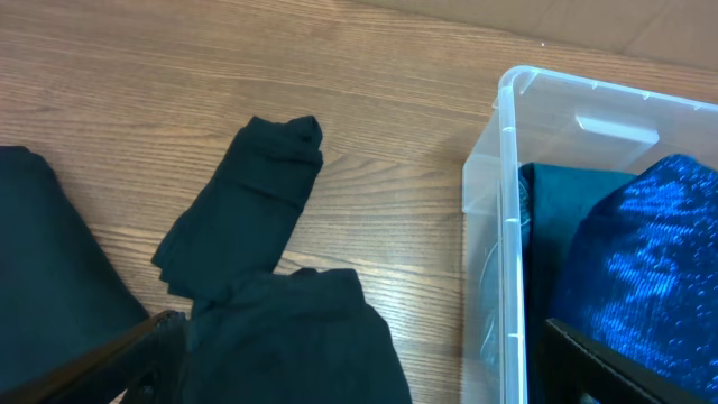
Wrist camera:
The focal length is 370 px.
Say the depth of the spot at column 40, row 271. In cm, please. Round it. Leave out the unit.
29

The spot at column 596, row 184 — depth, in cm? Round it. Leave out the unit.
37

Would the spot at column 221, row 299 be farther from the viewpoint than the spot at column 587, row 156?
No

